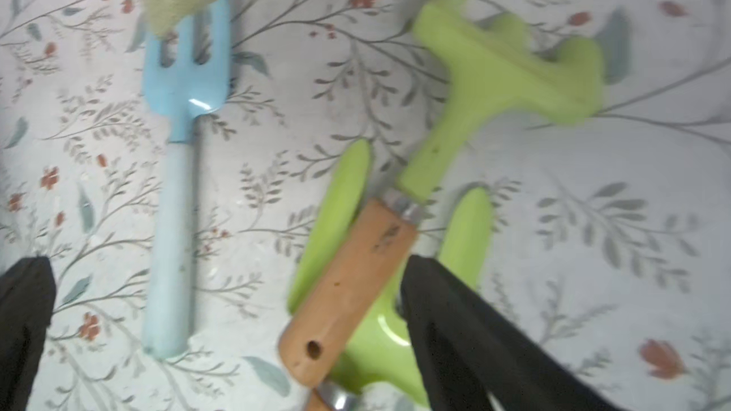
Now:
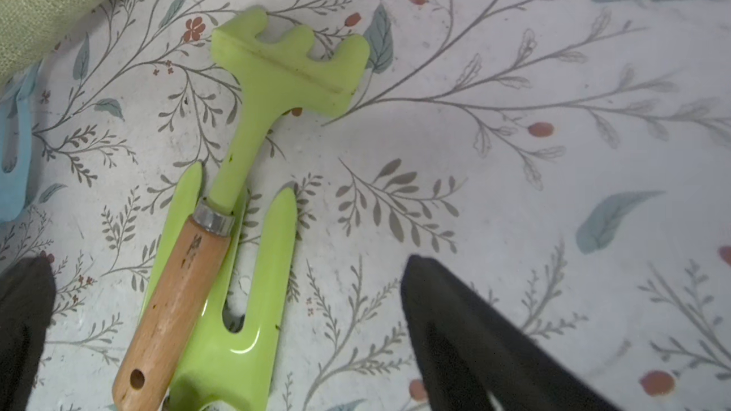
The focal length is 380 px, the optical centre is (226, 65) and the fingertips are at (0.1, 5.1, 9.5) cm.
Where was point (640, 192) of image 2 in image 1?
out of view
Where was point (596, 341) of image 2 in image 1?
out of view
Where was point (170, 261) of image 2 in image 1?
[349, 240]
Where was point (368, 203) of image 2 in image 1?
[578, 221]
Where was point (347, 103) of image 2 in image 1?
[589, 115]
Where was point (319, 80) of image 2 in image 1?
[557, 85]
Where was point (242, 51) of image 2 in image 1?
[462, 36]
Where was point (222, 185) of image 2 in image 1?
[419, 173]
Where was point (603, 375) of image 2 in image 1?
out of view
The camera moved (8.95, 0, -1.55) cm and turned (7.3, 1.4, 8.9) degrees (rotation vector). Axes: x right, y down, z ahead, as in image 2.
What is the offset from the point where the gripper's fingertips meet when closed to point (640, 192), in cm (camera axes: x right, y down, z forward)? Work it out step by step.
Match in image 1: out of view, so can't triangulate
Depth by eye ≈ 13.5 cm
Right of the camera ≈ 14.8 cm
Down from the camera ≈ 4.2 cm
Offset = (right, down, depth) − fingertips = (14.8, 4.2, 13.5) − (0.1, 5.1, 9.5) = (14.7, -0.9, 4.0) cm
If I closed now, would that point be between the fingertips? no
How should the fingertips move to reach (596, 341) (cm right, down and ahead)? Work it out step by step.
Match in image 1: out of view, so can't triangulate
Depth by eye ≈ 13.0 cm
Right of the camera ≈ 12.7 cm
Down from the camera ≈ 8.8 cm
Offset = (right, down, depth) − fingertips = (12.7, 8.8, 13.0) − (0.1, 5.1, 9.5) = (12.6, 3.7, 3.5) cm
If I closed now, would that point be between the fingertips? no
